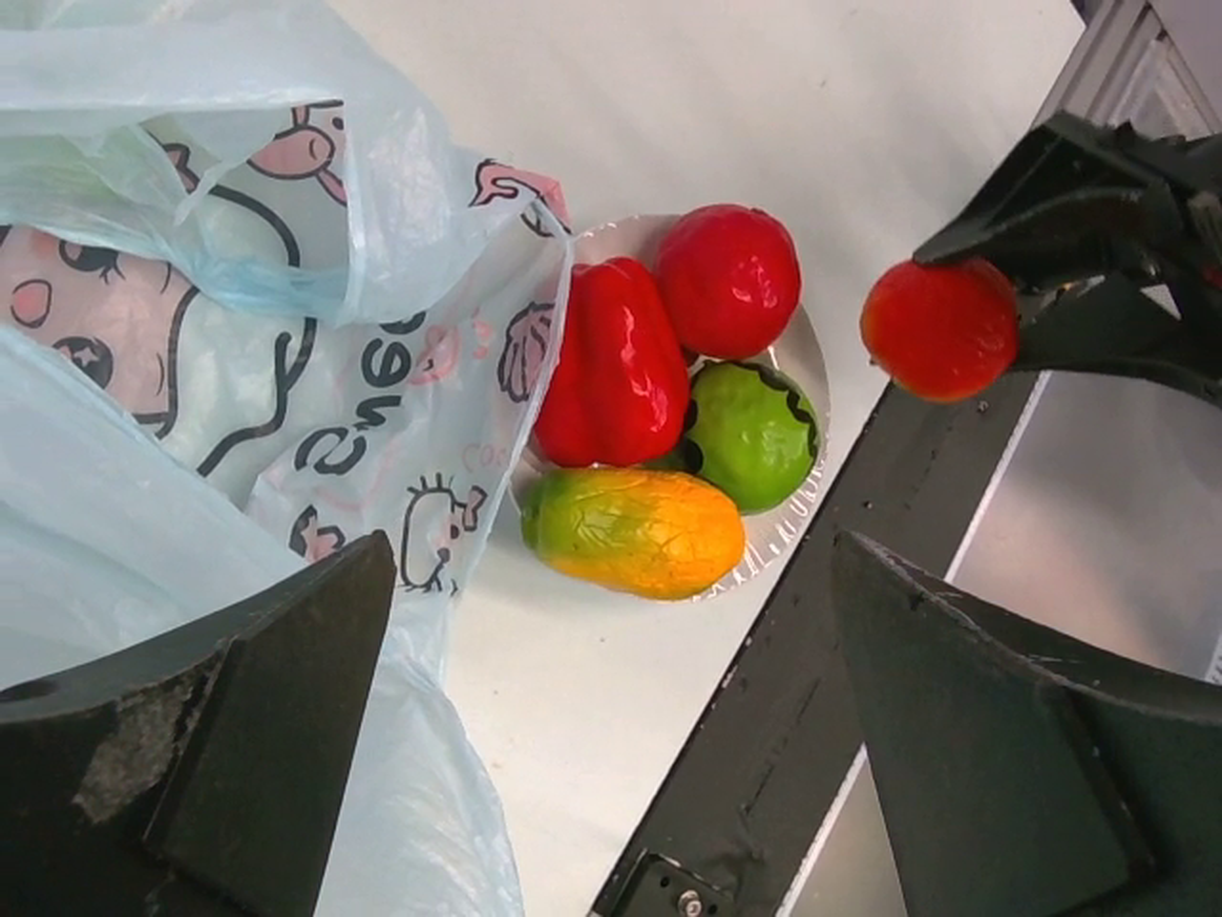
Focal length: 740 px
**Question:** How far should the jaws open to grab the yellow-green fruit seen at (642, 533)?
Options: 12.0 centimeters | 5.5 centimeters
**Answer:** 5.5 centimeters

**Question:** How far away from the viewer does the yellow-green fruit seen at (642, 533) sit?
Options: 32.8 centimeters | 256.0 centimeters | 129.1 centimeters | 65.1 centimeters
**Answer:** 32.8 centimeters

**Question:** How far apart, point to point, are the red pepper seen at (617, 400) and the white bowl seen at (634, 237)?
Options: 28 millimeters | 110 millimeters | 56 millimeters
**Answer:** 110 millimeters

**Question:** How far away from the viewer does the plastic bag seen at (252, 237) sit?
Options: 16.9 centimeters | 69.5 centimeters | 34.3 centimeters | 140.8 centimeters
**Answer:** 34.3 centimeters

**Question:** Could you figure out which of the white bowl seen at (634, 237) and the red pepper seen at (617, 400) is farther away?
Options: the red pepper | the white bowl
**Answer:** the white bowl

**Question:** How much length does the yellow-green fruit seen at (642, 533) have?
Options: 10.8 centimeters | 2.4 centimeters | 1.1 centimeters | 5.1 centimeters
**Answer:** 10.8 centimeters

